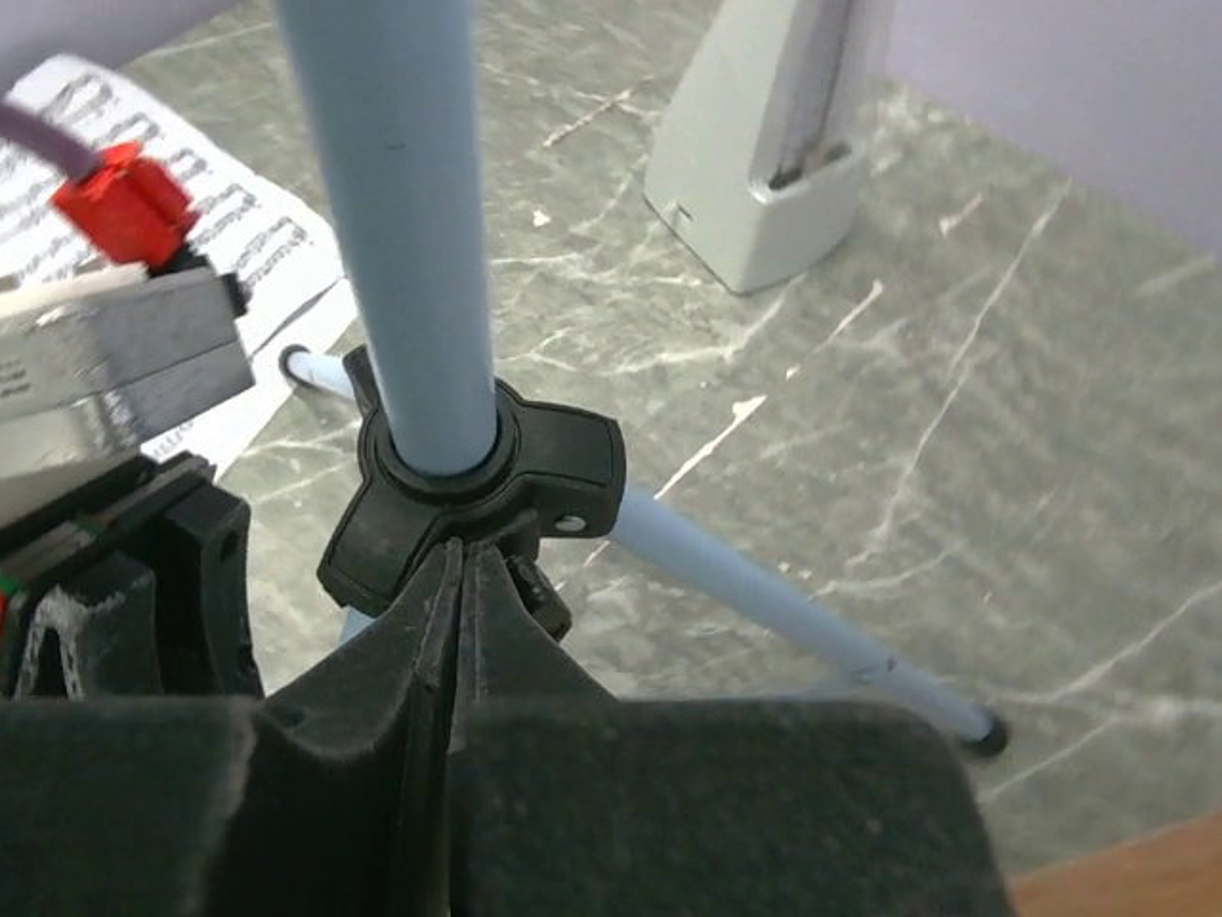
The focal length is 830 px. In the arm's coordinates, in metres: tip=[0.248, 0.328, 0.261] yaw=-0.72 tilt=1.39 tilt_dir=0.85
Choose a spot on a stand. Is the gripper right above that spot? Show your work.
Stand: pixel (493, 469)
Spot straight below the gripper: (513, 775)
Error right in the picture ≈ 0.005 m (measured parallel to the ground, though from here the point appears left of the landing spot)
Error up in the picture ≈ 0.019 m
Picture right, in the arm's axes = (cos(yaw), sin(yaw)) = (cos(-0.72), sin(-0.72)) = (0.752, -0.659)
Picture up, in the arm's axes = (-sin(yaw), cos(yaw)) = (0.659, 0.752)
Move = error right × picture right + error up × picture up = 0.005 × (0.752, -0.659) + 0.019 × (0.659, 0.752) = (0.016, 0.011) m
Goal = tip + move = (0.248, 0.328) + (0.016, 0.011) = (0.264, 0.339) m
Length of the move = √(0.016² + 0.011²) = 0.019 m
Lined up (within 0.02 m)? 0.019 < 0.02, so yes
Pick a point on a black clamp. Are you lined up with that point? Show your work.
Black clamp: pixel (543, 488)
Spot straight below the gripper: (513, 775)
Error right in the picture ≈ 0.015 m
Error up in the picture ≈ 0.017 m
Picture right, in the arm's axes = (cos(yaw), sin(yaw)) = (cos(-0.72), sin(-0.72)) = (0.752, -0.659)
Picture up, in the arm's axes = (-sin(yaw), cos(yaw)) = (0.659, 0.752)
Move = error right × picture right + error up × picture up = 0.015 × (0.752, -0.659) + 0.017 × (0.659, 0.752) = (0.022, 0.003) m
Goal = tip + move = (0.248, 0.328) + (0.022, 0.003) = (0.270, 0.331) m
Length of the move = √(0.022² + 0.003²) = 0.022 m
Lined up (within 0.02 m)? 0.022 ≥ 0.02, so no
